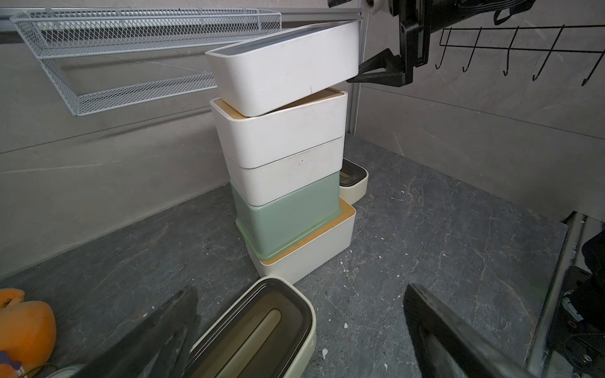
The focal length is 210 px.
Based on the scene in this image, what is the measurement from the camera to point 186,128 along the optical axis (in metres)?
0.578

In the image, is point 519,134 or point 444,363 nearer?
point 444,363

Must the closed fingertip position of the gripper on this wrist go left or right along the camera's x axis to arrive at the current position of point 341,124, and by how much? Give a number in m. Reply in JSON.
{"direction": "right", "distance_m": 0.058}

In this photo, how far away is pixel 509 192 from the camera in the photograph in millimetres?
624

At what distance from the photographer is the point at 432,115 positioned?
71.8 cm

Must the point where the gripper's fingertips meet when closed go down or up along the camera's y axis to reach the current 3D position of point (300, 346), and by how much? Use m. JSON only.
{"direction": "down", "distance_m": 0.151}

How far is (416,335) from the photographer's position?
0.086 m

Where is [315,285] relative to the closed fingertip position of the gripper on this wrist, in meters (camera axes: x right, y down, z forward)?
(0.027, 0.138, 0.312)

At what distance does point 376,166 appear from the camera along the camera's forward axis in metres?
0.730

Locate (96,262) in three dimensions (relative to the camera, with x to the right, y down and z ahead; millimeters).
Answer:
(-451, 167, 465)

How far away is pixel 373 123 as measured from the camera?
91.5cm

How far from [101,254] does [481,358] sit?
0.668 m

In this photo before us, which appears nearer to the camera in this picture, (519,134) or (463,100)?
(519,134)

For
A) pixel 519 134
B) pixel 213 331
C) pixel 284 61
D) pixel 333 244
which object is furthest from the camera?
pixel 519 134

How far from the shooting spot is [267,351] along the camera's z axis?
0.275 m

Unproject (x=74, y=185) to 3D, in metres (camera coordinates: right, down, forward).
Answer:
(-0.520, 0.010, 0.482)

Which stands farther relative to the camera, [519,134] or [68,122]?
[519,134]

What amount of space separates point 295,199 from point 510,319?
40.4 centimetres

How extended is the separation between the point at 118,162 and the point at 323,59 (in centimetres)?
55.1

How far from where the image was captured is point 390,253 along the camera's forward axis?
18.04 inches

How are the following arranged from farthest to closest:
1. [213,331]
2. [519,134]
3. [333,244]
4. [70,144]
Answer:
[519,134] → [70,144] → [333,244] → [213,331]

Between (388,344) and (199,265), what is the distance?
14.96 inches

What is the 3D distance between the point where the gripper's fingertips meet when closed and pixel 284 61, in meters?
0.215

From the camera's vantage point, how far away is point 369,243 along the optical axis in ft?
1.573

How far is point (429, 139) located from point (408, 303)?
798mm

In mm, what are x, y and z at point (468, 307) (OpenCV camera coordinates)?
(288, 206, 366)

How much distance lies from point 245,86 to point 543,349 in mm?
544
